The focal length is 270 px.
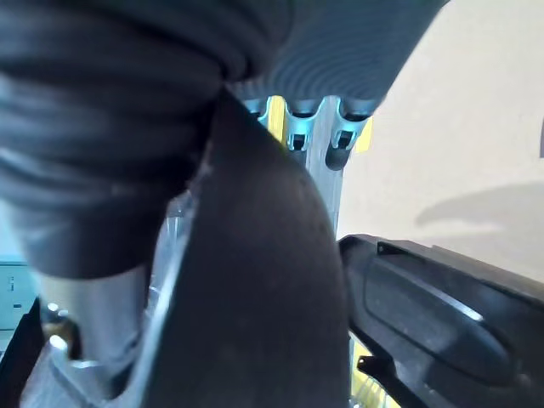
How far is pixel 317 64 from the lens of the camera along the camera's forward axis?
8.9 centimetres

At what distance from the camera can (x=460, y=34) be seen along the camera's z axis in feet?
0.948

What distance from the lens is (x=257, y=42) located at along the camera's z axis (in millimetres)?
70

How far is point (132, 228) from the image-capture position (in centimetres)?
6.0

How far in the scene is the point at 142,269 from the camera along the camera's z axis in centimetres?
6.7

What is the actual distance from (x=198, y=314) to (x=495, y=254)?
31.2cm

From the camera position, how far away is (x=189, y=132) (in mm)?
62

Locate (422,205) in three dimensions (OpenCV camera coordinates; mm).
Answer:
(202, -16, 335)

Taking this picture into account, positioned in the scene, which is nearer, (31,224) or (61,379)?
(31,224)

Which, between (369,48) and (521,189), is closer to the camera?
(369,48)

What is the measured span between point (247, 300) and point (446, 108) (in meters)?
0.357

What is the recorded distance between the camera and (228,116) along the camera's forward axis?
0.228ft

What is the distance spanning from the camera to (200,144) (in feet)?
0.211

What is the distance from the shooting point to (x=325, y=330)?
0.261ft

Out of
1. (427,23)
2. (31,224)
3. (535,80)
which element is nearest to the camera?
(31,224)

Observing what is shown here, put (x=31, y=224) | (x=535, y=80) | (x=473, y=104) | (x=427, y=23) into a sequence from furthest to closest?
1. (x=473, y=104)
2. (x=535, y=80)
3. (x=427, y=23)
4. (x=31, y=224)

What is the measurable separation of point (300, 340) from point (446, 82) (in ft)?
1.185

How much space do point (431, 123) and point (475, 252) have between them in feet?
0.522

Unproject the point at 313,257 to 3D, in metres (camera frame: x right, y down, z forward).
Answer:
(0.017, 0.012, 0.084)

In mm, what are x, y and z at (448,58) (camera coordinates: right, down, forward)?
(214, -182, 303)

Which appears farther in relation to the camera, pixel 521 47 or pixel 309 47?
pixel 521 47

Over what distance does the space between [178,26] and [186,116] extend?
0.017m

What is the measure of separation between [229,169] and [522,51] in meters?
0.333
